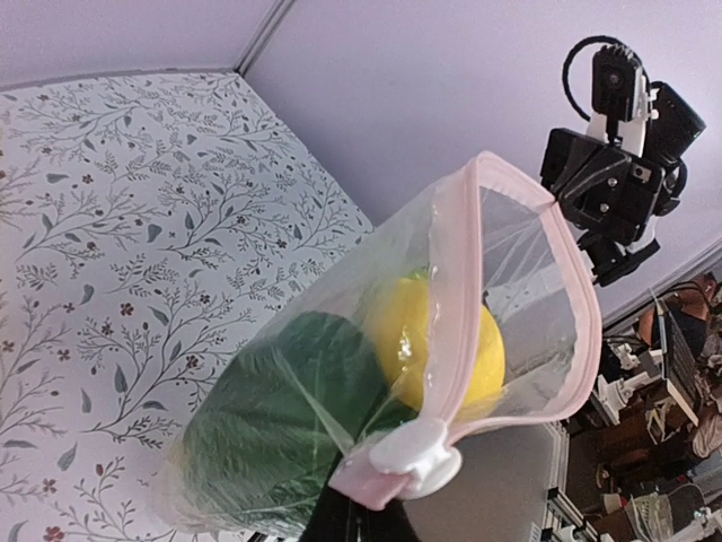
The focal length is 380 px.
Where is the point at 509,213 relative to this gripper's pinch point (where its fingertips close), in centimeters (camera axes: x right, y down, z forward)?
(8.2, -8.0, 10.3)

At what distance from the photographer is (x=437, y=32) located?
2.164ft

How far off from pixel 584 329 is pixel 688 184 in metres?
0.681

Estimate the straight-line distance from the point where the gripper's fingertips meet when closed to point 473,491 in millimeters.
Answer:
602

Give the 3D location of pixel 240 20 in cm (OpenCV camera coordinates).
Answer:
(-26.4, -55.4, 72.3)

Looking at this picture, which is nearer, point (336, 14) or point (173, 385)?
point (173, 385)

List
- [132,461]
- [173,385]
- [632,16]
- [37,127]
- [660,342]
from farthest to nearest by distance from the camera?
[660,342] > [632,16] > [37,127] > [173,385] > [132,461]

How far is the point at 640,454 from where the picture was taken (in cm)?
260.7

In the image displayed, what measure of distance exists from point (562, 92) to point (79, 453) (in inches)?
34.50

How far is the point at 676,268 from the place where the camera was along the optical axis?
23.80 inches

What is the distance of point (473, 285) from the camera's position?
100 mm

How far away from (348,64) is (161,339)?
2.223 ft

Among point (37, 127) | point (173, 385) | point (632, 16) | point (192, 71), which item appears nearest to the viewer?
point (173, 385)

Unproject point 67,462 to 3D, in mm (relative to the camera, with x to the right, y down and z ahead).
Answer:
(-266, 180, 251)

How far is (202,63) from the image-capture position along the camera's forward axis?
0.751m

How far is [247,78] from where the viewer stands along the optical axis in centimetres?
89.1

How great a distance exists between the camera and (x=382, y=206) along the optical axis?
0.850 meters

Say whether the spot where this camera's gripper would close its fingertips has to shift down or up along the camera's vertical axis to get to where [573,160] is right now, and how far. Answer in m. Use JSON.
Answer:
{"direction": "up", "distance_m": 0.125}

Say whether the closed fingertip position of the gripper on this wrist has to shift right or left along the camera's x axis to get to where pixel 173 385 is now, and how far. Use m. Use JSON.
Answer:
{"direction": "left", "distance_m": 0.199}

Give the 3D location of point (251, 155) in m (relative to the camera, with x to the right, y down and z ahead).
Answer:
(-0.200, -0.208, 0.684)

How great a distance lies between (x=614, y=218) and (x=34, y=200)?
1.995 ft

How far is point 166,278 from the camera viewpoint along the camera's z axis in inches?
17.16

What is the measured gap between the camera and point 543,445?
776mm

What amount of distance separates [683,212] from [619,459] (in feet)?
11.146

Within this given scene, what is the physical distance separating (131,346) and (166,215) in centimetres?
20.2

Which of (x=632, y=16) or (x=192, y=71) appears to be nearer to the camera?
(x=632, y=16)

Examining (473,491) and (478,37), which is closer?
(473,491)
